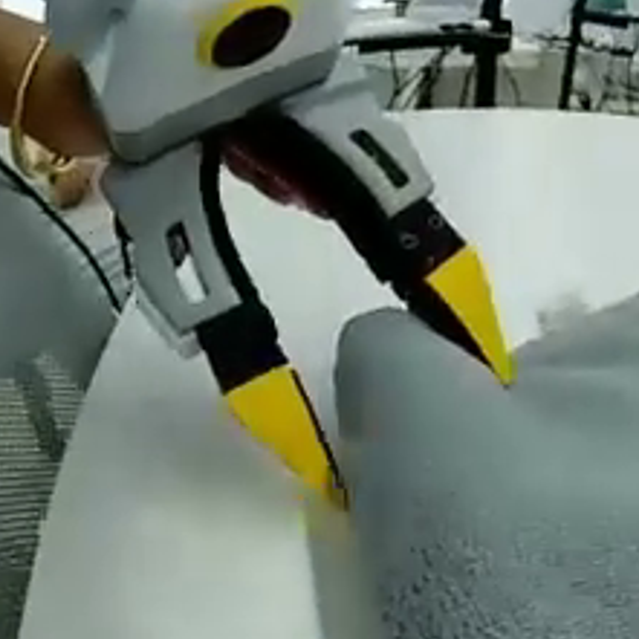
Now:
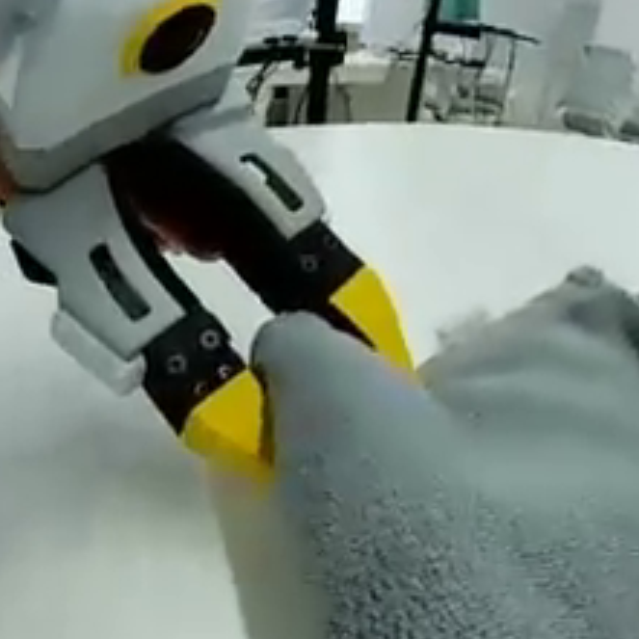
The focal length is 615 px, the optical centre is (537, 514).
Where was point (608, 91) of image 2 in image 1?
out of view
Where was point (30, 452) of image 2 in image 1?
[303, 366]
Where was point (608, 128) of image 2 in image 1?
out of view
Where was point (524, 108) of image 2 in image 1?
out of view
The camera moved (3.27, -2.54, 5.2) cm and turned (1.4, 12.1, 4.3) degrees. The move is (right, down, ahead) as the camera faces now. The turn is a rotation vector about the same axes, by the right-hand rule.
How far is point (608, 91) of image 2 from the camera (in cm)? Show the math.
In image 1: out of view, so can't triangulate
Depth ≈ 288.9 cm
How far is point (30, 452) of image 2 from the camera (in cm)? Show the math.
In image 1: (303, 366)
Lens distortion: too large to triangulate
Depth ≈ 16.7 cm
